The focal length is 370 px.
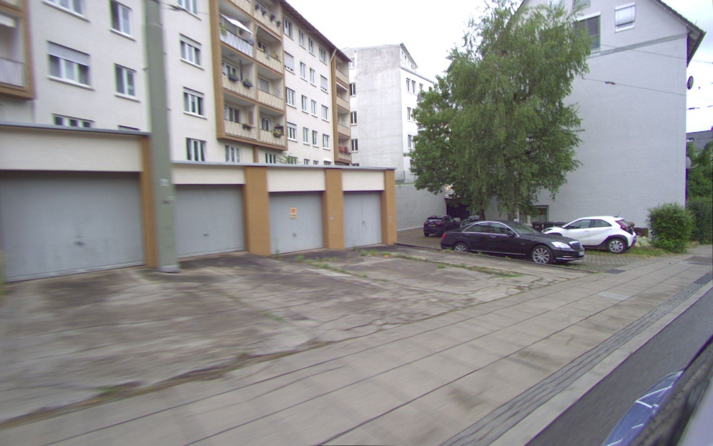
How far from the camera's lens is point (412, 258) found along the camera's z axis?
11.4 m

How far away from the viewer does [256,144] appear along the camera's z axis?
25861 mm

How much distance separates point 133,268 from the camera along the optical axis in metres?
8.00

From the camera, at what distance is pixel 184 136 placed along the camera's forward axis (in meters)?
20.3

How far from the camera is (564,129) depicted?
1944 centimetres

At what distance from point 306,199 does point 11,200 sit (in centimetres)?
822

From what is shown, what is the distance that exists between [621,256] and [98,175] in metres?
17.1

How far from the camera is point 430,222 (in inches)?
1106

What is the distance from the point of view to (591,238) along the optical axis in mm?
16110

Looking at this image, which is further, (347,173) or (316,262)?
(347,173)

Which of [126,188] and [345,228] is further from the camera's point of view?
[345,228]

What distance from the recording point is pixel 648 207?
21.1m

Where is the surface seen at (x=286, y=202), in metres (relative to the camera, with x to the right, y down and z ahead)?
(-2.33, -0.57, 13.25)

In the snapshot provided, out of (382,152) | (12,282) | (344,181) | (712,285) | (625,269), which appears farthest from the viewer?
(382,152)

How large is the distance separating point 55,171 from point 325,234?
332 inches

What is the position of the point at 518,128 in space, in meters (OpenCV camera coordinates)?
(8.86, -4.61, 19.57)

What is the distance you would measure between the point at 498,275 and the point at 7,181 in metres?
10.4

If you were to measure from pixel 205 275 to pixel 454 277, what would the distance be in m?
5.43

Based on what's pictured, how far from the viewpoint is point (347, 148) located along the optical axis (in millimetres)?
40380

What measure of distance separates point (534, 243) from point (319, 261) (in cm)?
712

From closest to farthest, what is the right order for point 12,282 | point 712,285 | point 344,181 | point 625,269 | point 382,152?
point 12,282
point 712,285
point 625,269
point 344,181
point 382,152

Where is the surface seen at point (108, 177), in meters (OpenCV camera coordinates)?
(-5.47, -0.88, 8.28)

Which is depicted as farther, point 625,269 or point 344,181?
point 344,181
